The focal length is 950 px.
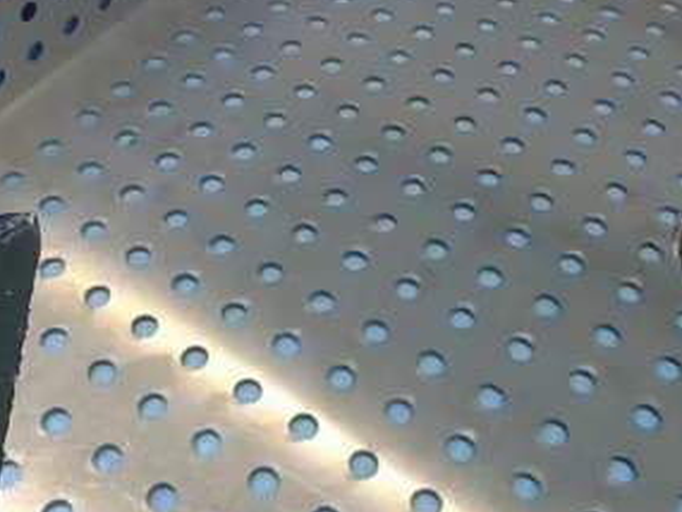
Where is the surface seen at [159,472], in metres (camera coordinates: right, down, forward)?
(-0.043, 0.050, 0.227)

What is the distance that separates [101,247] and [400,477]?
104 millimetres

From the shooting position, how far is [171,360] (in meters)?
0.246

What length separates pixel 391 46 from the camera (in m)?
0.329

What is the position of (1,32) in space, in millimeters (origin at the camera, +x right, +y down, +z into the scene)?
(-104, -68, 277)

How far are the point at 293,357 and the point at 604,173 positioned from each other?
117 mm

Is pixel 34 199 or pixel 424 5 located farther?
pixel 424 5

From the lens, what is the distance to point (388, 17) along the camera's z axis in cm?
34.2

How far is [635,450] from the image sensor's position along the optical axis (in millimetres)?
241

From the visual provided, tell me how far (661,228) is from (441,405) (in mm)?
92

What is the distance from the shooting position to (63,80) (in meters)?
0.307

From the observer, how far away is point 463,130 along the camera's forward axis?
0.308 metres

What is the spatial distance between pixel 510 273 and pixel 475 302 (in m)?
0.015

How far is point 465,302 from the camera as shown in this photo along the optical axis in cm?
26.4

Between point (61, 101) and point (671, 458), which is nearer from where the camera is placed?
point (671, 458)

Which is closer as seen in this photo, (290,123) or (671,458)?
(671,458)

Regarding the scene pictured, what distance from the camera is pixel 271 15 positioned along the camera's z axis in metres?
0.337

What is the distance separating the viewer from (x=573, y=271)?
0.273 m

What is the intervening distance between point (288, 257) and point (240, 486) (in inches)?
2.71

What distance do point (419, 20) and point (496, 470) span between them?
0.563 feet

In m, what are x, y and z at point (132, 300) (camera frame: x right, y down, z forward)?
(-0.057, 0.012, 0.256)
